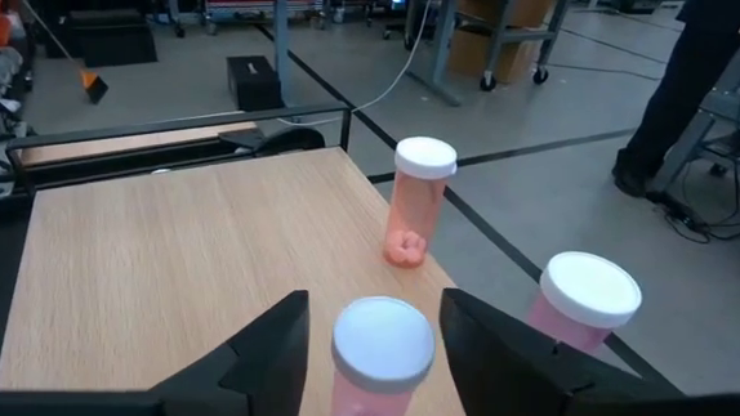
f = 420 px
Q1. If the gripper and the white cap located at <592, 290> were listed in the camera's left-to-right order, would the white cap located at <592, 290> come last?
A1. yes

Q2. Supposing the image were spun a quarter turn four times, would the pink medicine bottle located at <426, 155> lie to the right or left of the white cap located at <592, 290>?
A2. left

Q3. Would the pink medicine bottle located at <426, 155> take up more of the picture if it were relocated to the white cap located at <592, 290>'s position?
A3. yes

Q4. If someone wrongly assumed the pink medicine bottle located at <426, 155> and the white cap located at <592, 290> were equally far from the camera, would they underestimate or overestimate how big the white cap located at <592, 290> is compared with the pink medicine bottle located at <426, 155>?
A4. overestimate

